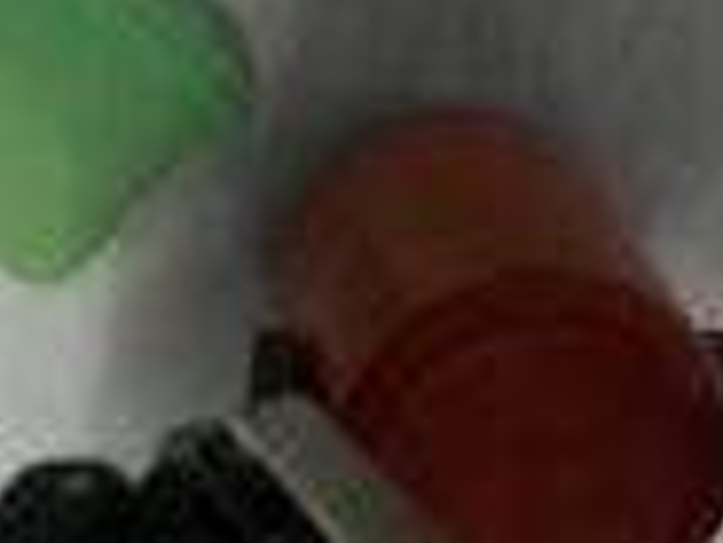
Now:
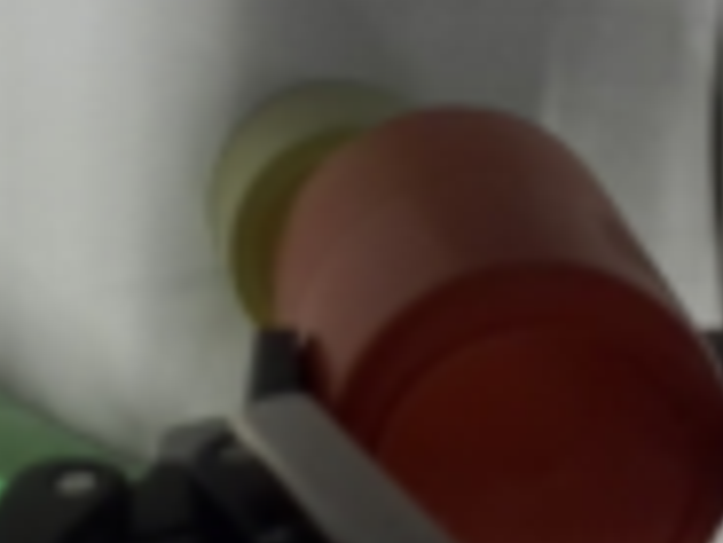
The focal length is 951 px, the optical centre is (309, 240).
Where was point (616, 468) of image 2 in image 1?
moved
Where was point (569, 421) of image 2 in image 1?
moved
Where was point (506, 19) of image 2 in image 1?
out of view
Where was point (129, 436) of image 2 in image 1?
out of view
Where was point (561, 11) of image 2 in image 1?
out of view
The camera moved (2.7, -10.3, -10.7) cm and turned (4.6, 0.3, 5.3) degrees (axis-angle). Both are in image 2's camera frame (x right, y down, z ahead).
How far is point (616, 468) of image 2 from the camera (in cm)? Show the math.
In image 1: it moved, so can't triangulate
Depth: about 12.9 cm
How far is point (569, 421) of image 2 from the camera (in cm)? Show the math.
In image 1: it moved, so can't triangulate
Depth: about 12.8 cm
